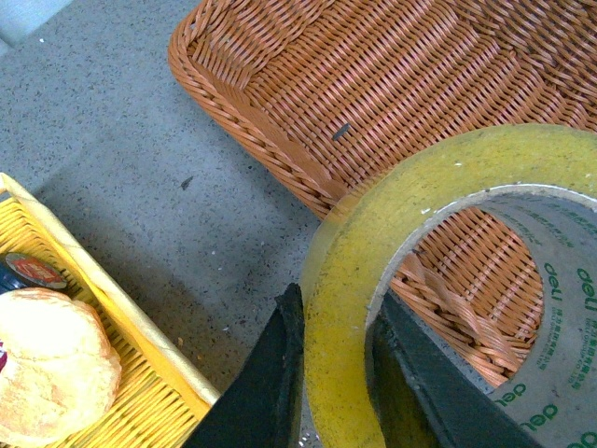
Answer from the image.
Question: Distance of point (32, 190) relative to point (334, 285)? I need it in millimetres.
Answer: 304 mm

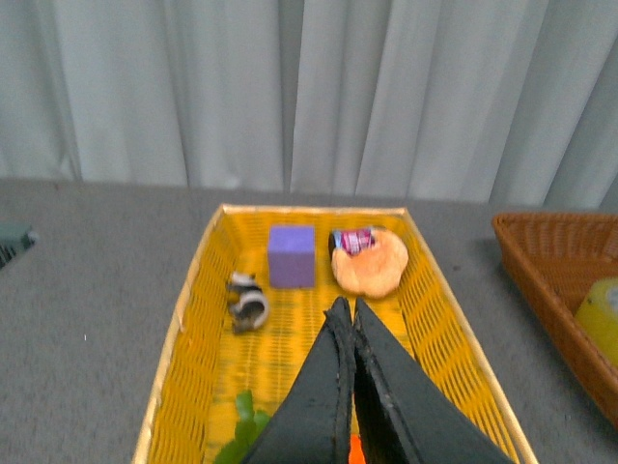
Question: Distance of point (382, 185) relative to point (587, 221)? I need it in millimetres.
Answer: 323 mm

